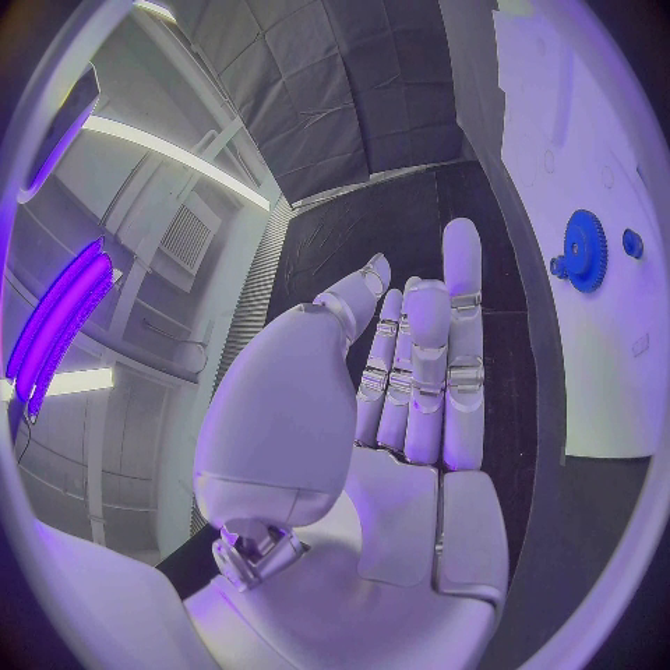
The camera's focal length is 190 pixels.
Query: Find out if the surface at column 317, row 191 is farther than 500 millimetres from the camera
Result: yes
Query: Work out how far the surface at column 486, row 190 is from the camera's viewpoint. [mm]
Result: 624
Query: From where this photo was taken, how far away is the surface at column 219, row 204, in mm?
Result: 1492
